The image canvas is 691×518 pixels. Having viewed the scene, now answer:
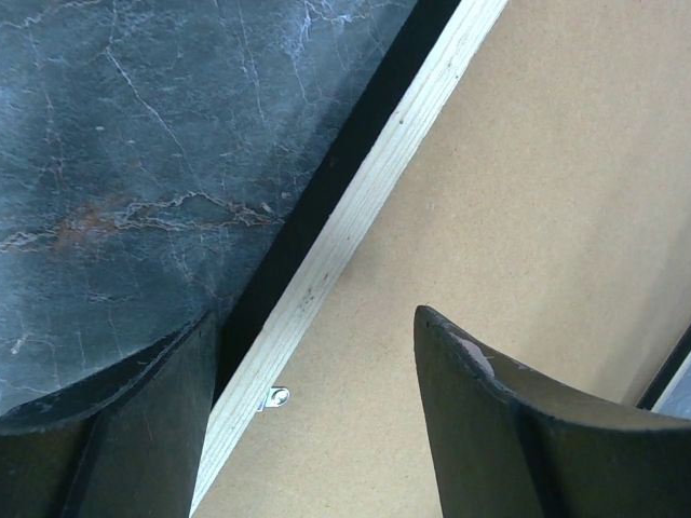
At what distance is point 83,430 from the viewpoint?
61 mm

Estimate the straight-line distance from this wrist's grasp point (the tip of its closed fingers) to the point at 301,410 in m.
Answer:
0.045

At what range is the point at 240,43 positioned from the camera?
12.5cm

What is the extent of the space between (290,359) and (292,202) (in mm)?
54

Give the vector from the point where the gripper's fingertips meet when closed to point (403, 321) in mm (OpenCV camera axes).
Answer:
(32, 5, 35)

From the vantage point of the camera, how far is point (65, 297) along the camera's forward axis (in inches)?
4.87

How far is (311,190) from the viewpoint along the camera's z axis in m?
0.149

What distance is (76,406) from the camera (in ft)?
0.238

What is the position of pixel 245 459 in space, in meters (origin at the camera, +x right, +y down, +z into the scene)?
(-0.036, 0.073, 0.167)

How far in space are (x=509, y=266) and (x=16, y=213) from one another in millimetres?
181

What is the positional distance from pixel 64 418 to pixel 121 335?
7.4cm

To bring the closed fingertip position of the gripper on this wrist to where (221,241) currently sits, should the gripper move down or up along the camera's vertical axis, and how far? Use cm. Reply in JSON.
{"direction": "up", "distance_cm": 2.5}

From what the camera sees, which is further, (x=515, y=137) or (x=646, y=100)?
(x=646, y=100)

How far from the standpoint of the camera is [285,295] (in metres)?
0.141

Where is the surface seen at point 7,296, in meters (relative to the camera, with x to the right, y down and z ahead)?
(-0.088, 0.010, 0.116)

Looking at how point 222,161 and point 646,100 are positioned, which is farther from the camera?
point 646,100

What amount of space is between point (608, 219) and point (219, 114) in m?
0.201

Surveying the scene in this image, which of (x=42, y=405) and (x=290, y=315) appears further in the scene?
(x=290, y=315)

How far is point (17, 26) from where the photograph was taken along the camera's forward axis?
9.9 centimetres

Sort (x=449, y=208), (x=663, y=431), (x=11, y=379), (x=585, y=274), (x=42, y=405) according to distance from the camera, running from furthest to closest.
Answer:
(x=585, y=274)
(x=449, y=208)
(x=11, y=379)
(x=42, y=405)
(x=663, y=431)

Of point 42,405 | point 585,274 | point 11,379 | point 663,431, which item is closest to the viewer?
point 663,431

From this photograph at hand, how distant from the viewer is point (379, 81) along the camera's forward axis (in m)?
0.146

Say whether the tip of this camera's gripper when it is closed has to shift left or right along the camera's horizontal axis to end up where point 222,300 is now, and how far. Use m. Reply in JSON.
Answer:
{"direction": "left", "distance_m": 0.030}

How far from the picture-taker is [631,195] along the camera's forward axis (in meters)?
0.243

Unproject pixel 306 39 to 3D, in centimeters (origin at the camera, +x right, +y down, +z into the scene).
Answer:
(-1.2, -6.3, 13.4)

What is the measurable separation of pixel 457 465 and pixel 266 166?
0.314ft

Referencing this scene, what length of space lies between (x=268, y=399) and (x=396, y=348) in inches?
2.19
